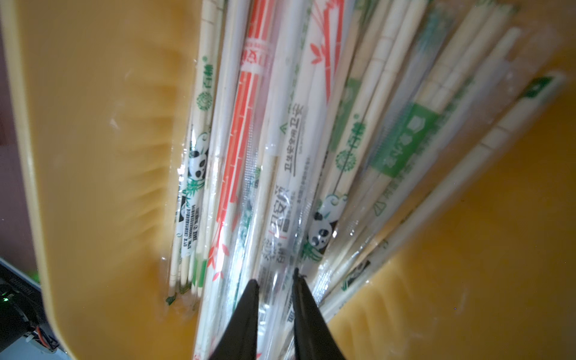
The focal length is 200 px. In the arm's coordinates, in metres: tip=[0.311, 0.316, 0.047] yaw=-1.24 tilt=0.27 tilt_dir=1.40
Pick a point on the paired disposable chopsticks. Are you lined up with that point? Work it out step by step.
Paired disposable chopsticks: at (289, 149)
Spot straight below the gripper: (282, 293)
Offset right in the image ~ 0.002 m
Offset up in the image ~ 0.064 m
Image right, in the arm's axes = (cos(yaw), sin(yaw)) = (cos(-1.24), sin(-1.24)) = (0.325, -0.946)
Image up, in the arm's axes = (-sin(yaw), cos(yaw)) = (0.946, 0.325)
Move = offset right * image right + offset up * image up = 0.002 * (0.325, -0.946) + 0.064 * (0.946, 0.325) = (0.061, 0.019) m
Goal = tip + move = (0.311, 0.316) + (0.061, 0.019) = (0.372, 0.335) m
Length of the move = sqrt(0.061**2 + 0.019**2) = 0.064 m
Lined up (within 0.02 m)? 0.064 >= 0.02, so no
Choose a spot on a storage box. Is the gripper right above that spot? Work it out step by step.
Storage box: at (93, 155)
Spot straight below the gripper: (282, 293)
Offset right in the image ~ -0.080 m
Offset up in the image ~ 0.059 m
Image right, in the arm's axes = (cos(yaw), sin(yaw)) = (cos(-1.24), sin(-1.24)) = (0.325, -0.946)
Image up, in the arm's axes = (-sin(yaw), cos(yaw)) = (0.946, 0.325)
Move = offset right * image right + offset up * image up = -0.080 * (0.325, -0.946) + 0.059 * (0.946, 0.325) = (0.030, 0.095) m
Goal = tip + move = (0.311, 0.316) + (0.030, 0.095) = (0.341, 0.411) m
Length of the move = sqrt(0.030**2 + 0.095**2) = 0.100 m
Lined up (within 0.02 m)? 0.100 >= 0.02, so no
